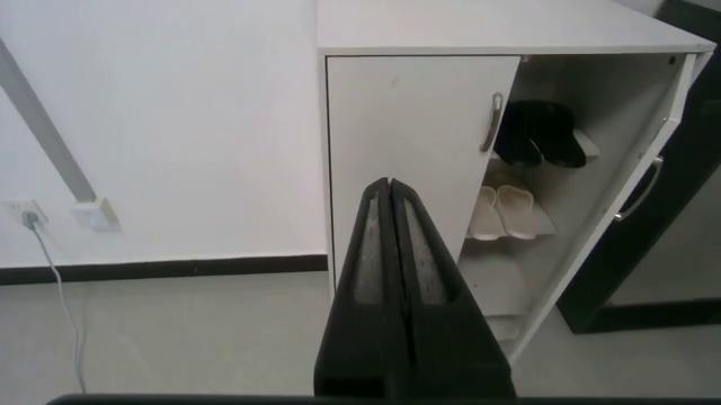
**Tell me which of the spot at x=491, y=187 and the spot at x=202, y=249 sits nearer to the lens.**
The spot at x=491, y=187

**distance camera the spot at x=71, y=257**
95.6 centimeters

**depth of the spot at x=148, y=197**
84.0 centimeters

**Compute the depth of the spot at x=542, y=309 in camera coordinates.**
79.3 centimeters

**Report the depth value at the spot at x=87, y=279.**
100.9 centimeters

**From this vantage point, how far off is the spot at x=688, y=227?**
68.6 centimeters

